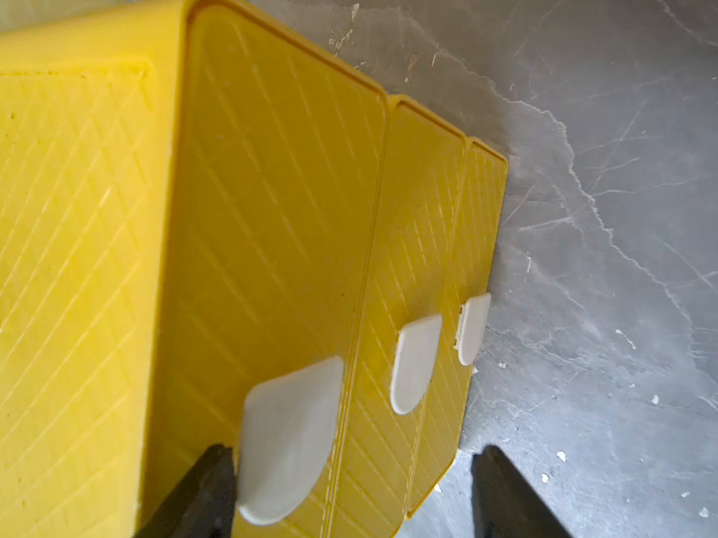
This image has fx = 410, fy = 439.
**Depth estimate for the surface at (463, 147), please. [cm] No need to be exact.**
19 centimeters.

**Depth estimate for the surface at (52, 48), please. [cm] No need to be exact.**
10 centimeters.

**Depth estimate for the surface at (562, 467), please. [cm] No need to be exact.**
26 centimeters.

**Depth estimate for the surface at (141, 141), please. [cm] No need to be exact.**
8 centimeters.

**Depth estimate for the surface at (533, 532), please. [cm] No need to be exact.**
7 centimeters.

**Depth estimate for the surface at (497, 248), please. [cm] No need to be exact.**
27 centimeters.

